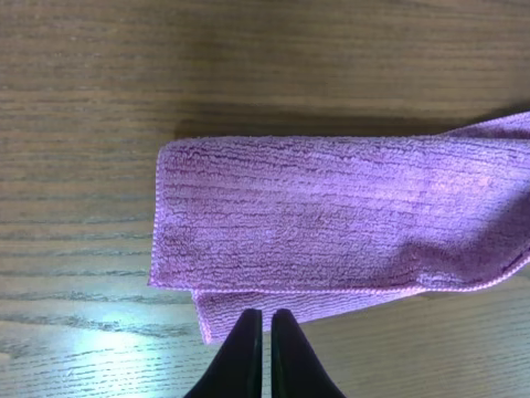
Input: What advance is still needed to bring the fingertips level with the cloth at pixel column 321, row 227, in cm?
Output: 10.6
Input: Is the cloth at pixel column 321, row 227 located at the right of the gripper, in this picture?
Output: Yes
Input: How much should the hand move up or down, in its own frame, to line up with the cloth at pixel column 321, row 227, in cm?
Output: down by 3.2
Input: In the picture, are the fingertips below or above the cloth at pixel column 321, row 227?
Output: Below
